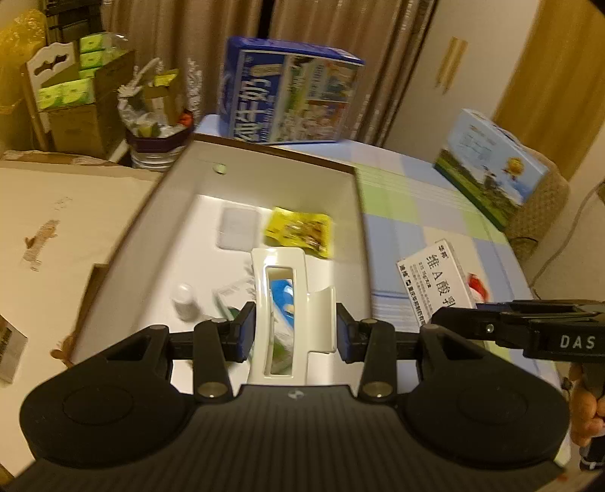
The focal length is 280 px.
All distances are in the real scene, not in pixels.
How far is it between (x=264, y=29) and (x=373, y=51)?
0.568 metres

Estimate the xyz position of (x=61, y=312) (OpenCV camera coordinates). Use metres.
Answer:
(-0.565, 0.175, 0.485)

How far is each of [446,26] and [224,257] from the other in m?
1.292

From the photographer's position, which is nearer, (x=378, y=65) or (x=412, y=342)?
(x=412, y=342)

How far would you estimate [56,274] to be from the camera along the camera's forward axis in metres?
0.540

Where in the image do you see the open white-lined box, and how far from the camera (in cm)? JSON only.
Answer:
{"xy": [287, 178], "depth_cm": 41.3}

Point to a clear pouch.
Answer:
[238, 229]

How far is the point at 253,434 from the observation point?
46 millimetres

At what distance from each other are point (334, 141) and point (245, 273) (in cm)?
44.1

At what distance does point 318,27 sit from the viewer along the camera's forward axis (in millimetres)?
1125

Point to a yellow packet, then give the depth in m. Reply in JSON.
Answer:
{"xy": [299, 231], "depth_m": 0.424}

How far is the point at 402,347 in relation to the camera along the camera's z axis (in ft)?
0.288

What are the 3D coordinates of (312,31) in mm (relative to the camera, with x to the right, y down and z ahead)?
(82, -1068, 1156)

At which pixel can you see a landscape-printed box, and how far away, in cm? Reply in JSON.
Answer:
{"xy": [491, 167], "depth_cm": 56.3}

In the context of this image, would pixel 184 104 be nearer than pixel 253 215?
No

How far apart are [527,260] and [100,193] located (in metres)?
1.623

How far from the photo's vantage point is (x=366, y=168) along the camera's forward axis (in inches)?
24.50

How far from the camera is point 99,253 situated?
0.619 metres

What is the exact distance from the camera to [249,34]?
1.126 meters

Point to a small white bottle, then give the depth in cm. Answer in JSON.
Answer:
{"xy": [185, 301], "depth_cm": 27.4}

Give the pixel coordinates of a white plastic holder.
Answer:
(287, 303)

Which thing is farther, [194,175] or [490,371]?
[194,175]

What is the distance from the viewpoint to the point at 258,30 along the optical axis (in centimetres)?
114.7
